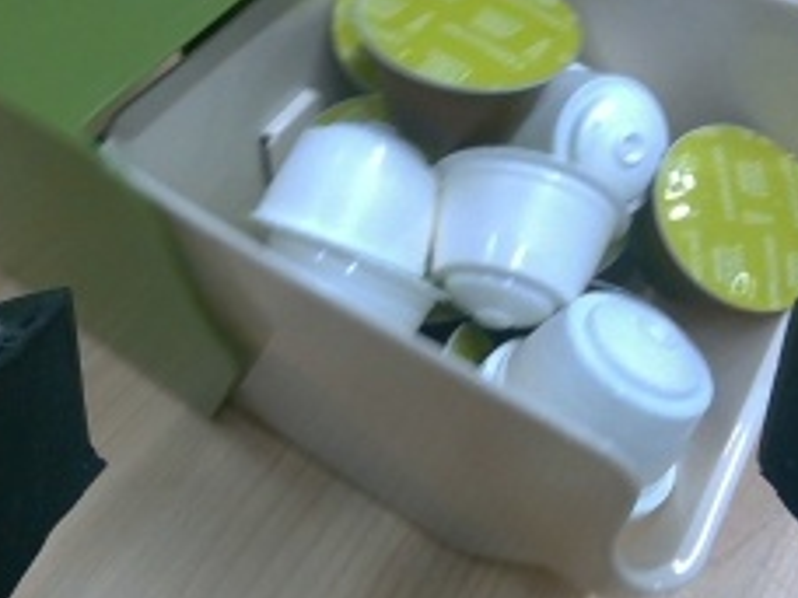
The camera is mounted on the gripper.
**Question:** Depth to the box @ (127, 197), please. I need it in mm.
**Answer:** 153 mm.

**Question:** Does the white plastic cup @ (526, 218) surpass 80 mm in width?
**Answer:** No.

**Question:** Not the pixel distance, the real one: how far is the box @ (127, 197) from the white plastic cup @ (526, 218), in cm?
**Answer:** 9.0 cm.

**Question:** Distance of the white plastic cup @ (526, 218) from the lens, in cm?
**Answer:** 17.9 cm.

